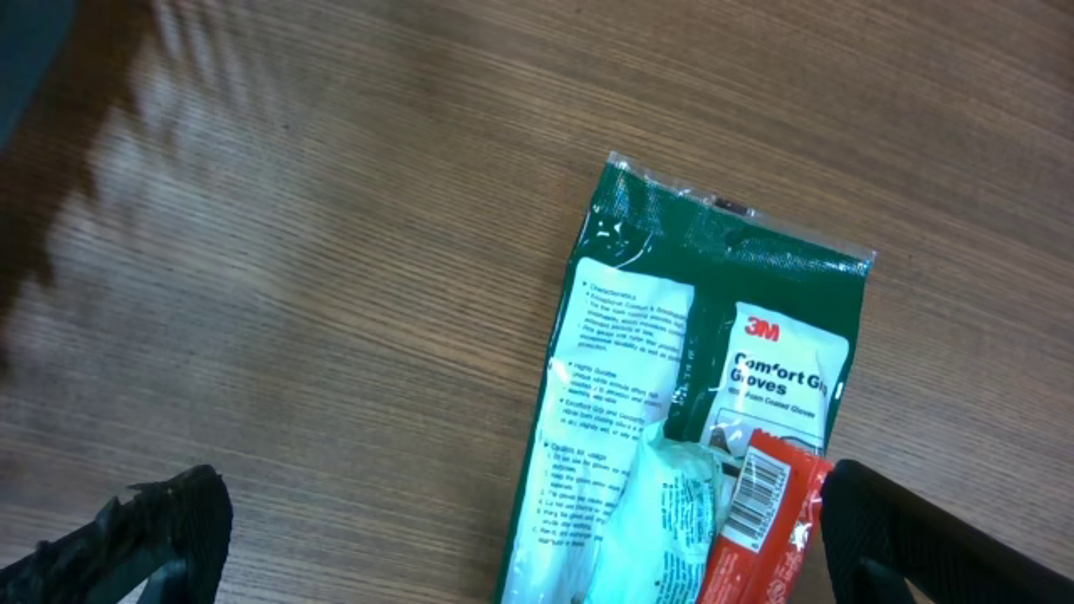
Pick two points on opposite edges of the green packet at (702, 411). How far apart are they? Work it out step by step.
Real span ≈ 12.7 cm
Edges: (543, 374), (826, 440)
Span in the image = √((826 − 543)² + (440 − 374)²) = 291 px
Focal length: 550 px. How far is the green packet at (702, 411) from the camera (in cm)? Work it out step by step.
Distance = focal length × real span / span in the image = 550 × 12.7 / 291 = 24.0 cm
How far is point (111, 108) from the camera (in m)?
0.216
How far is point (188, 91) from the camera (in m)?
0.221
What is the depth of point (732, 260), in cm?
23.9
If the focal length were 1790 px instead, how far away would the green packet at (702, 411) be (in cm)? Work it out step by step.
Distance = focal length × real span / span in the image = 1790 × 12.7 / 291 = 78.1 cm
